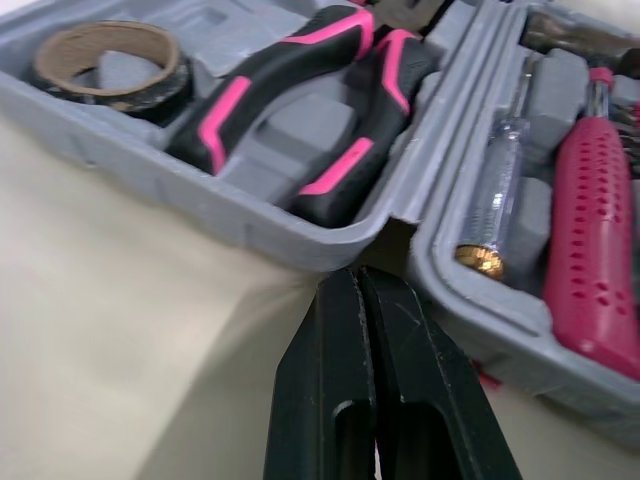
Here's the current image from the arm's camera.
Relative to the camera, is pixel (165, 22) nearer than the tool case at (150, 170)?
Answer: no
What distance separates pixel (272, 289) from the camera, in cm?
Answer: 9.4 cm
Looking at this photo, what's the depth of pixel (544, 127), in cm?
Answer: 13.5 cm
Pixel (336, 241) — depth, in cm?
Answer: 8.2 cm
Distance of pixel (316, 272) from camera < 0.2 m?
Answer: yes
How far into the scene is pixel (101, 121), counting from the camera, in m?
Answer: 0.092 m
